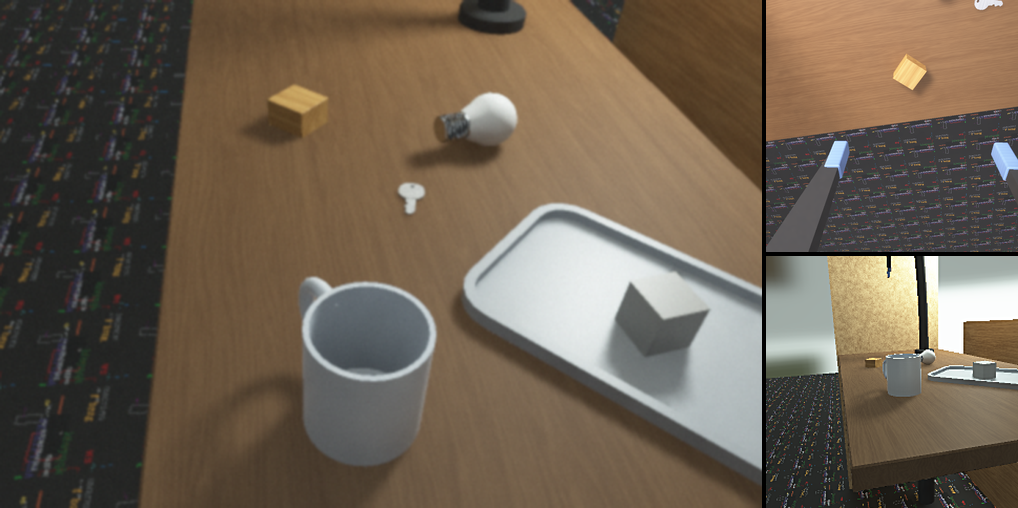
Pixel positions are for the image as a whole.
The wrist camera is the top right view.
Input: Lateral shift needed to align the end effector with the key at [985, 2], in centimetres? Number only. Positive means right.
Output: 11.6
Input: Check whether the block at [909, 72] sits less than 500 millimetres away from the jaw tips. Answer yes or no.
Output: Yes.
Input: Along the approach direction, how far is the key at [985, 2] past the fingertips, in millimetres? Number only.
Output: 294
